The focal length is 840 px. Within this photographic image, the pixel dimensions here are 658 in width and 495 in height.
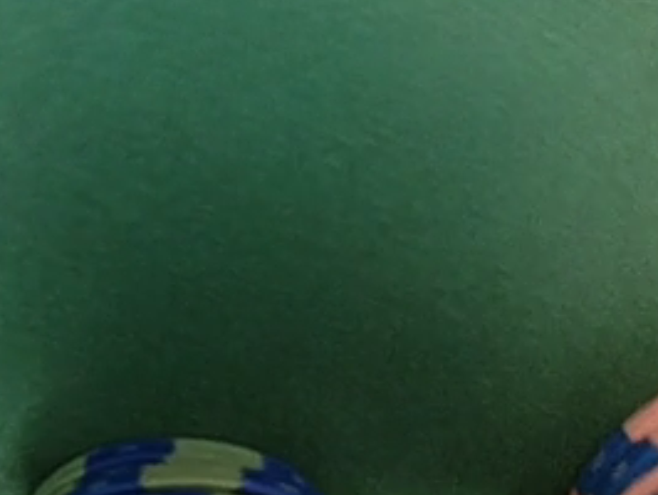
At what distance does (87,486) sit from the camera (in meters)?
0.086

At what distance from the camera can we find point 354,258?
0.274ft

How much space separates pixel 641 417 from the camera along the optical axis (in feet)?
0.324

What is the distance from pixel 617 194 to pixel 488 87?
0.063 ft

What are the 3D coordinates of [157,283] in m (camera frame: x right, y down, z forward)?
(-0.017, 0.004, 0.082)

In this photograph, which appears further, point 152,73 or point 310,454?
point 310,454

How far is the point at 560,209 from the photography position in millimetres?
84

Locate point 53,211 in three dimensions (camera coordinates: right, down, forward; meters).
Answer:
(-0.026, -0.003, 0.077)

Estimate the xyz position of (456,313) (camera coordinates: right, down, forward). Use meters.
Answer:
(0.013, 0.007, 0.088)

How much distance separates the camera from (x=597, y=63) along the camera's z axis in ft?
0.252

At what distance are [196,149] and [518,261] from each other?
0.035 meters

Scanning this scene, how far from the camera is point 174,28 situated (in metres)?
0.070

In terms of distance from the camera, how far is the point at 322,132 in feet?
0.252

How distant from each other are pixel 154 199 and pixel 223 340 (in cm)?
1.7

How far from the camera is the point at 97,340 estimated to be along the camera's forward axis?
8.4 cm

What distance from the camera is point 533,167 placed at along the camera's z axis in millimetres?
81

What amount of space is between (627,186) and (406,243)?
24mm

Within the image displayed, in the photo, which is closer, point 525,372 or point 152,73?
point 152,73

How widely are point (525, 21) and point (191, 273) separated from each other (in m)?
0.040

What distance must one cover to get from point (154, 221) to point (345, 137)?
2.0 centimetres
